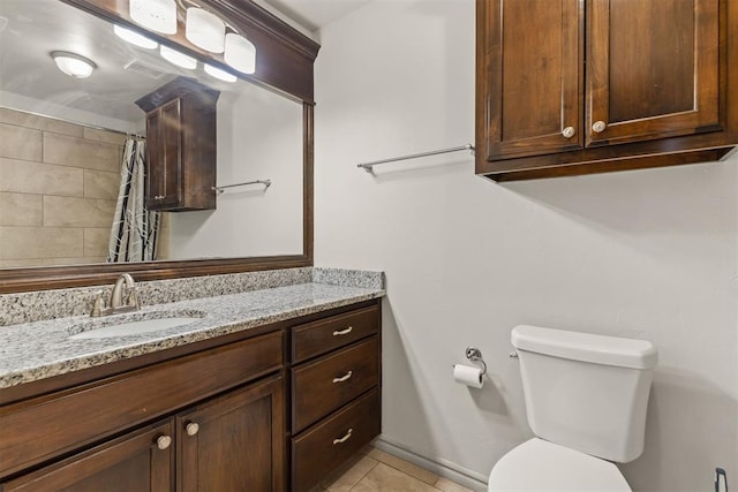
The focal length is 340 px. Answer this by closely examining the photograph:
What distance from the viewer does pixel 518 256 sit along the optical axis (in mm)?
1479

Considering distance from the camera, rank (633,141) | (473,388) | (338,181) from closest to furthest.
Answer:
(633,141) → (473,388) → (338,181)

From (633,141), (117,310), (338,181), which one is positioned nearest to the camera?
(633,141)

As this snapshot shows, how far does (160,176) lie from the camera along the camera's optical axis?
1.56 m

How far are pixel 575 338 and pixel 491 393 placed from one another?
1.63ft

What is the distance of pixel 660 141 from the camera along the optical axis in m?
1.00

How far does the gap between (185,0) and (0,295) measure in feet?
4.56

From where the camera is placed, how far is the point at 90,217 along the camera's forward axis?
1.36 meters

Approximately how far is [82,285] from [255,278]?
0.75 meters

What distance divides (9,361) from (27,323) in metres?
0.50

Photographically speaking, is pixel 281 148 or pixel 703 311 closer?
pixel 703 311

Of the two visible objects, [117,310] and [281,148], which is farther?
[281,148]

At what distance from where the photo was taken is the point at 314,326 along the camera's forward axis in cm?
146

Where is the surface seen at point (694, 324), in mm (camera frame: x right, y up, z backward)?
(1106, -266, -1165)

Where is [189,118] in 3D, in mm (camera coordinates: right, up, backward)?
(-885, 631, -1693)

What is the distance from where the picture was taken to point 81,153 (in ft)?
4.39

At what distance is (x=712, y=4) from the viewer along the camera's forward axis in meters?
0.92

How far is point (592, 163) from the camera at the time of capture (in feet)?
3.87

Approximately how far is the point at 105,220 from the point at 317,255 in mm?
1081

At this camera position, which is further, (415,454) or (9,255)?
(415,454)

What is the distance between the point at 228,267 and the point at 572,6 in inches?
69.9

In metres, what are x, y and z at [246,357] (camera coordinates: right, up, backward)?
(-0.43, -0.39, -1.20)

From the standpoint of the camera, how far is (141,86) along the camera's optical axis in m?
1.48
